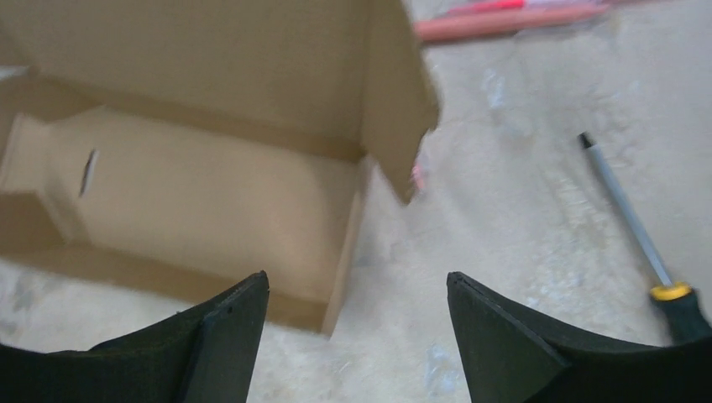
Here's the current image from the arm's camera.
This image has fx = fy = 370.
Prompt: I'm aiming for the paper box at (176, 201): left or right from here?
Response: It's left for the paper box.

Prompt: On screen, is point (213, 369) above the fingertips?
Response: No.

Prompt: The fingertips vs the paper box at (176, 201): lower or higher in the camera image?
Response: In the camera image, the fingertips appear lower than the paper box at (176, 201).

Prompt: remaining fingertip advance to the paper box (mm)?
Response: Estimated 78mm.

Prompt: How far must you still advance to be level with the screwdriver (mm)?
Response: Around 17mm forward.

